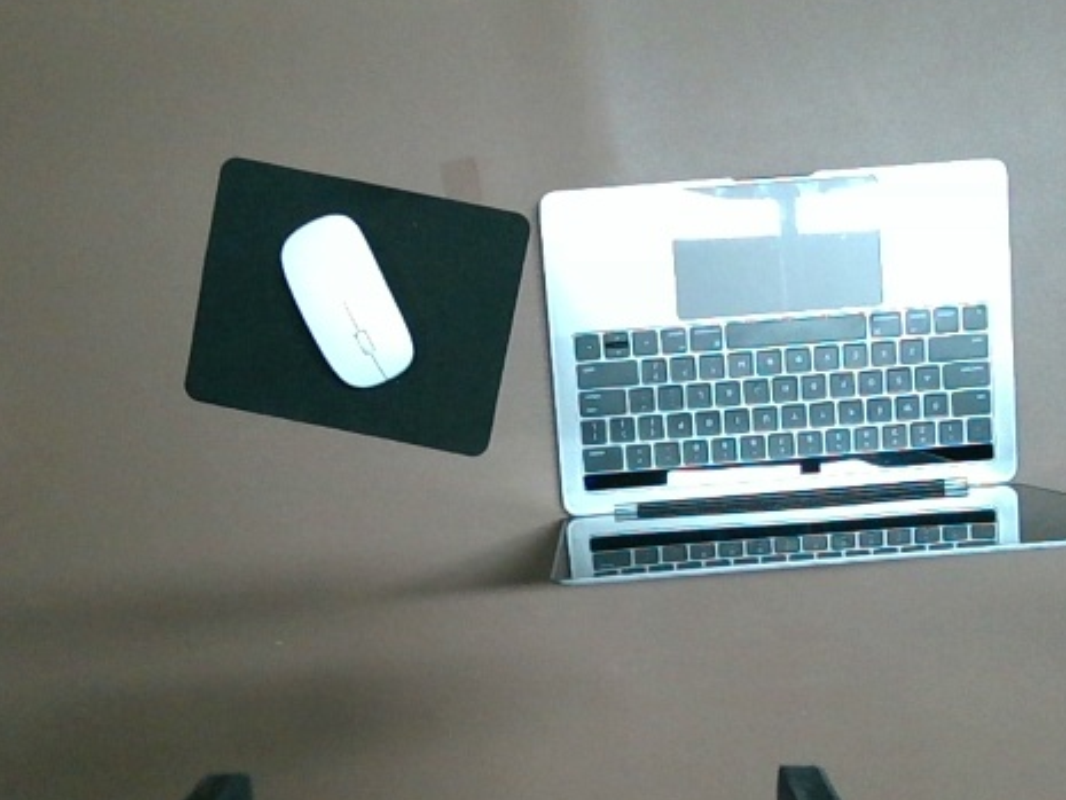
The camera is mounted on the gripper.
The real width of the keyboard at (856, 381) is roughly 9 cm.
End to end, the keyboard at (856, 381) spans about 27 cm.
